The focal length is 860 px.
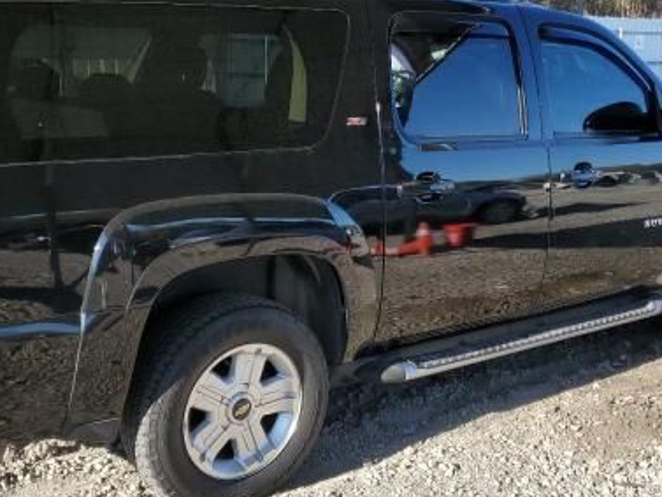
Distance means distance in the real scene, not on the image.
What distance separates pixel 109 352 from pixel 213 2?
1.25 m

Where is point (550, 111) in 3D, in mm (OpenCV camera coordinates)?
(1004, -630, 4014)

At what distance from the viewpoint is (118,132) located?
8.92 feet

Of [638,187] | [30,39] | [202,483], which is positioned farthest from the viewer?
[638,187]

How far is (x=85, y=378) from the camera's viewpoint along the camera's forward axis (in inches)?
106

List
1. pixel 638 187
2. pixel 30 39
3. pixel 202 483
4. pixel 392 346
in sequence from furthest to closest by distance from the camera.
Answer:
pixel 638 187
pixel 392 346
pixel 202 483
pixel 30 39

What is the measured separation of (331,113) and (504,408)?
5.80 feet

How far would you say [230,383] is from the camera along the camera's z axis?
122 inches

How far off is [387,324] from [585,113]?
156 centimetres

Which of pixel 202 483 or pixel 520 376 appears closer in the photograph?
pixel 202 483

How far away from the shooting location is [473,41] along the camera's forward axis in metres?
3.75

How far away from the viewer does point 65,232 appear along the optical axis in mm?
2566

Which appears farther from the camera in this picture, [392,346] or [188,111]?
[392,346]

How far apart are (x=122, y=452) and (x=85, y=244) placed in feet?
4.10

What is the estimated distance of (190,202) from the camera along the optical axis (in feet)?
9.26

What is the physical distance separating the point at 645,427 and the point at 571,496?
2.68 ft

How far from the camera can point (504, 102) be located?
3840 millimetres

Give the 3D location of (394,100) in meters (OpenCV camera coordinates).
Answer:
(0.25, -0.58, 3.39)

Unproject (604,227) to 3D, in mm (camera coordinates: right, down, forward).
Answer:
(1309, -103, 4229)

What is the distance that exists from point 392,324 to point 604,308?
4.98 feet

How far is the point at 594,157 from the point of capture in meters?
4.16

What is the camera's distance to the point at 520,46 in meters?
3.92

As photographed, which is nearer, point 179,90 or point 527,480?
point 179,90
